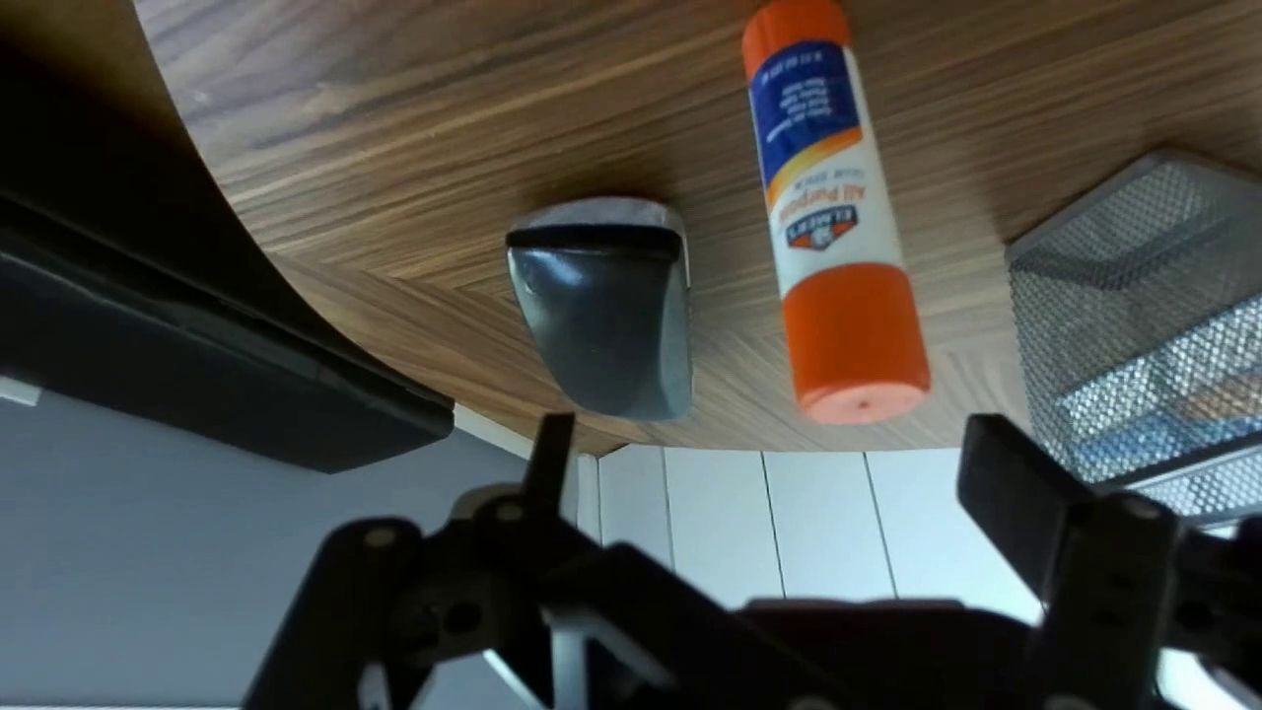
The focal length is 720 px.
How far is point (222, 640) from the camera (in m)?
1.765
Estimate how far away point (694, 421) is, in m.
0.482
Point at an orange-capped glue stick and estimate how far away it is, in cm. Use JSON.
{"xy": [833, 197], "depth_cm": 16.2}
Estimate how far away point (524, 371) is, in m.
0.393
